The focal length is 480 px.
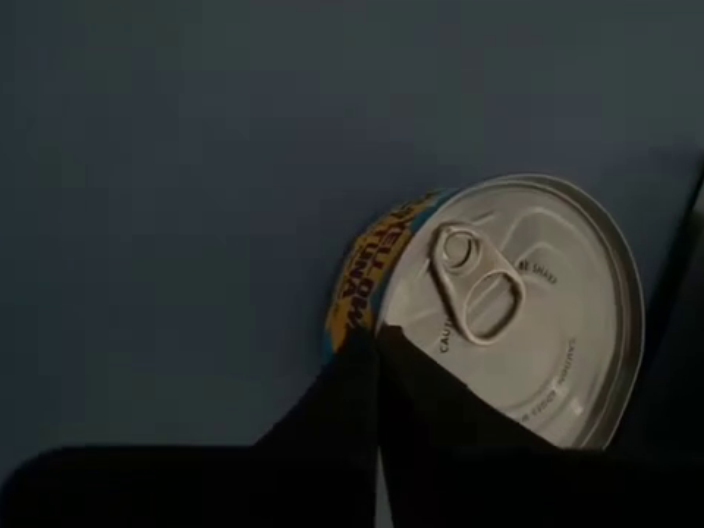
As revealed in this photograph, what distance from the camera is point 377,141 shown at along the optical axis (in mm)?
135

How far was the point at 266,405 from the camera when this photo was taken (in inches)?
4.94

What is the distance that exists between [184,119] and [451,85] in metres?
0.08

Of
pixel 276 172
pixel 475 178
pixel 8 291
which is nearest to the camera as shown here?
pixel 8 291

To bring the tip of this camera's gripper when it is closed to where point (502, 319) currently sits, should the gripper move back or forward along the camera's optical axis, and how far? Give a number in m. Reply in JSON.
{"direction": "forward", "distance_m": 0.019}

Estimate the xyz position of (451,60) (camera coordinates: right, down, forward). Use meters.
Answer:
(0.029, -0.060, 0.143)

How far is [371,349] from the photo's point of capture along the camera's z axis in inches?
3.61

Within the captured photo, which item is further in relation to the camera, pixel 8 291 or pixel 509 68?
pixel 509 68

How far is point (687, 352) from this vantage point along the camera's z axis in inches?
7.24

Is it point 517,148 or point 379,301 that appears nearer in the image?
point 379,301

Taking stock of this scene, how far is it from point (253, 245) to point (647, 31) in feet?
0.52

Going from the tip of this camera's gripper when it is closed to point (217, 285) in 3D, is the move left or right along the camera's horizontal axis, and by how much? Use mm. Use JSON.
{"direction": "left", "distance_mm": 38}

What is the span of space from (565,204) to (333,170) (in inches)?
2.50

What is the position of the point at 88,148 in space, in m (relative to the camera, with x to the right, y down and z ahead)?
(-0.060, -0.026, 0.105)

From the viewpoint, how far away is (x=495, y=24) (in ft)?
0.49

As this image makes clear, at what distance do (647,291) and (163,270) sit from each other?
173mm

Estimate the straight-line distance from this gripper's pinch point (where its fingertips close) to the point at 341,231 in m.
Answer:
0.04

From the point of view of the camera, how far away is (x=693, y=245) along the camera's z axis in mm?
190

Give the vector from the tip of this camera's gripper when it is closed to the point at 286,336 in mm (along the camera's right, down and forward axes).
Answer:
(-21, 0, 17)

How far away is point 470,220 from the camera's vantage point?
0.12m

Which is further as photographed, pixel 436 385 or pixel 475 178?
pixel 475 178

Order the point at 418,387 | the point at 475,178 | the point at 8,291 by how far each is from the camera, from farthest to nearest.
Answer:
the point at 475,178
the point at 8,291
the point at 418,387

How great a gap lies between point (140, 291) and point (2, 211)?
33mm

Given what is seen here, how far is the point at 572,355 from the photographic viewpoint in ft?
0.46

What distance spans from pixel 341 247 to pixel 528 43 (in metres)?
0.09

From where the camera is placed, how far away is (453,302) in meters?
0.12

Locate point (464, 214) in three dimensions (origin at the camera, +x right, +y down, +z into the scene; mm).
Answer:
(28, -12, 122)
